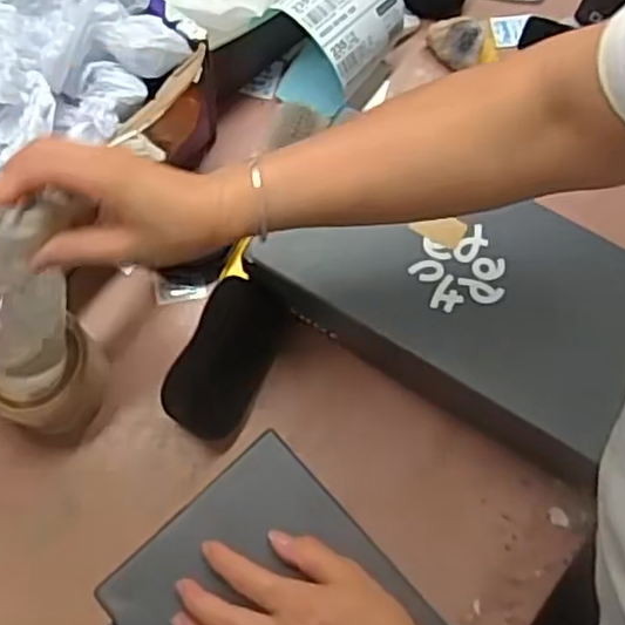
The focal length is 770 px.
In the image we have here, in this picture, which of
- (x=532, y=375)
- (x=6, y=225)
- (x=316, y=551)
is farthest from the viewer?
(x=532, y=375)

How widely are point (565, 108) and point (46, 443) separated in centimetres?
47.3

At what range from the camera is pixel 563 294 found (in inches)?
22.85

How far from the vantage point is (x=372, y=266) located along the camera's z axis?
0.59 m

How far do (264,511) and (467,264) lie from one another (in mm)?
233

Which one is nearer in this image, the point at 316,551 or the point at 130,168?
the point at 130,168

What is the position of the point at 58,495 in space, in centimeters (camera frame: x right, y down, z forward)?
(-21.0, 14.6, 63.4)

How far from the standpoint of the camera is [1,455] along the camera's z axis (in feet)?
2.08

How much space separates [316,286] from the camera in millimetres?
584

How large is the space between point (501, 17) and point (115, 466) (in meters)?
0.56

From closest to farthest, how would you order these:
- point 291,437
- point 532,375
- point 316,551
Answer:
point 316,551 → point 532,375 → point 291,437

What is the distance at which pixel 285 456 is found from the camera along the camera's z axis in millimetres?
557

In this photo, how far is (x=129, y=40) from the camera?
56.2cm

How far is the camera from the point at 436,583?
0.62 m

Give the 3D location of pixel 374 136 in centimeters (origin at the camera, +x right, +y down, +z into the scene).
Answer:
(3.5, -10.4, 44.4)

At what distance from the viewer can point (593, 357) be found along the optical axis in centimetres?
56.6

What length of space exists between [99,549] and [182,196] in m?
0.33

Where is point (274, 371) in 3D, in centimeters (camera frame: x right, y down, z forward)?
(-3.4, 4.5, 65.0)

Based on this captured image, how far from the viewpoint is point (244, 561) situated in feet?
1.64

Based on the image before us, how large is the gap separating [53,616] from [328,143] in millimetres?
419

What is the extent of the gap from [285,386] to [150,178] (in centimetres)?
26.2

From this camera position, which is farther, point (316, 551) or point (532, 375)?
point (532, 375)
